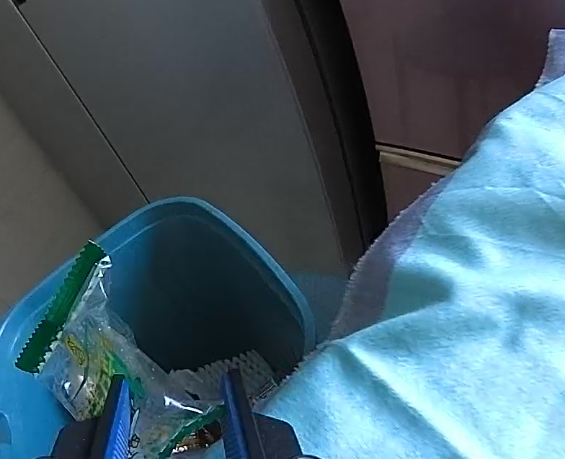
How far into the scene is the spot at column 448, row 326, counting from the camera? Use cm.
Around 12.8 cm.
From the camera, how far is the spot at column 107, row 449? Use cm.
Its depth is about 7.5 cm.
Work out how far the spot at column 296, row 318 is from the spot at column 107, row 449. Use cm.
Around 14.4 cm.
